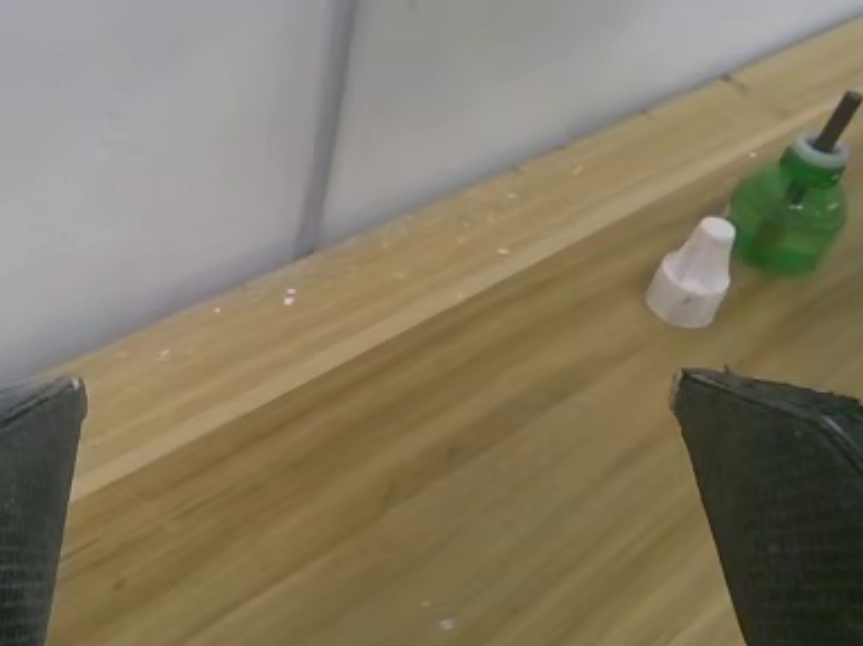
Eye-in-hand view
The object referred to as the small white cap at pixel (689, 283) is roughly 4.4 cm long.
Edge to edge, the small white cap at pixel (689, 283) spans 2.5 cm.
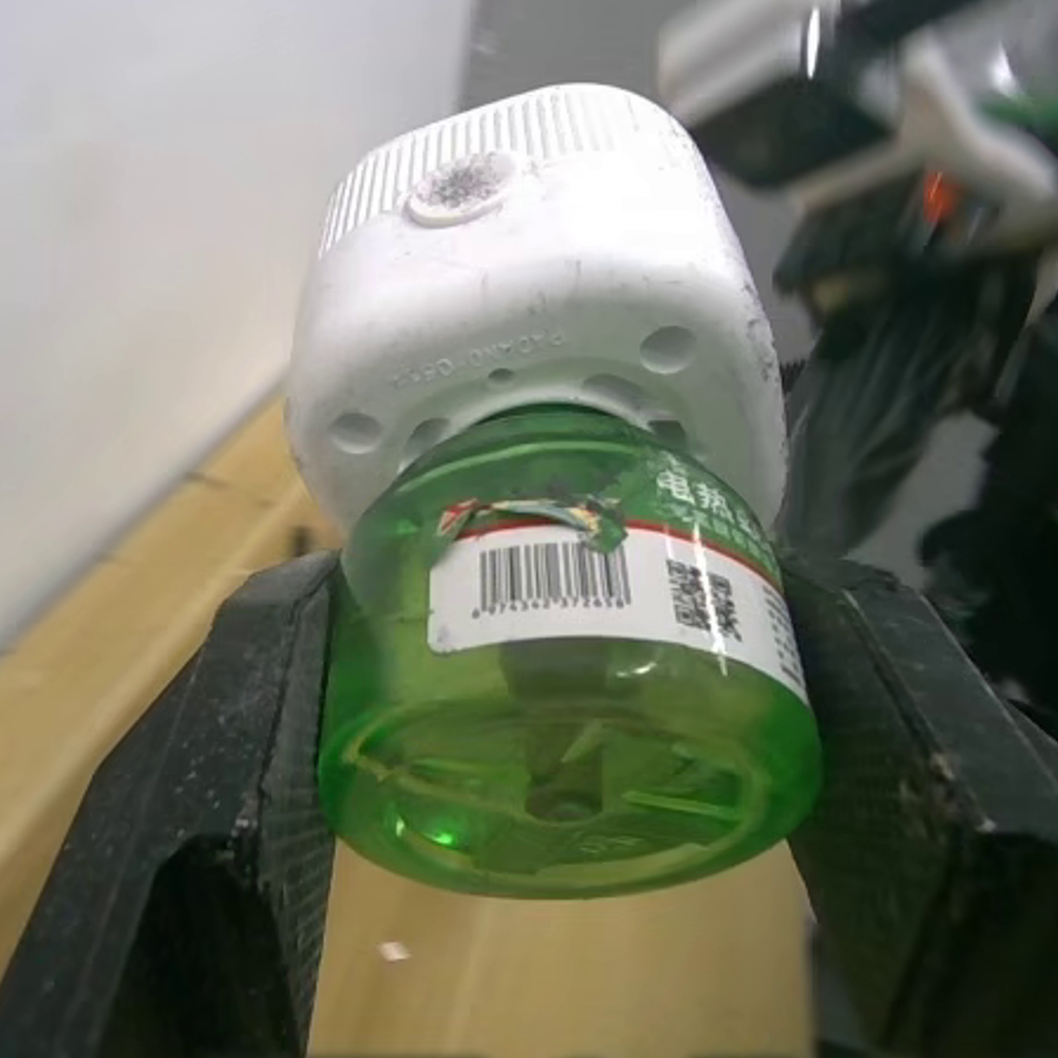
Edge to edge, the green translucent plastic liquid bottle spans 3.5 cm.
